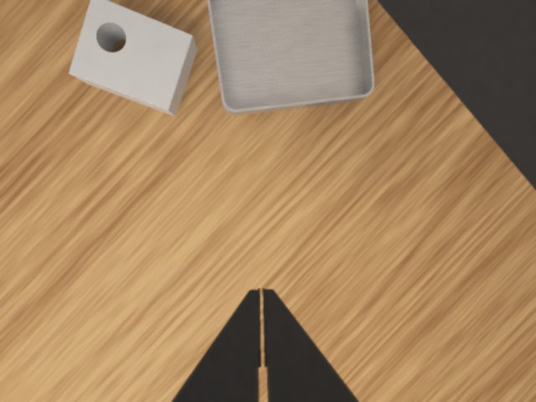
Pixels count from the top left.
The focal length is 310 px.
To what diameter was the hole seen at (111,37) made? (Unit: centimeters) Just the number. 2
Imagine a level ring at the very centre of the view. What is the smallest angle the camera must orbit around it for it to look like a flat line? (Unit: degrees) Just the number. 81
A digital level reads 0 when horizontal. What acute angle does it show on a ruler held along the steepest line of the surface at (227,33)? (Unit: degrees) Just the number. 0
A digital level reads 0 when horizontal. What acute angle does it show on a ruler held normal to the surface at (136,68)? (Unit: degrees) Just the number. 90
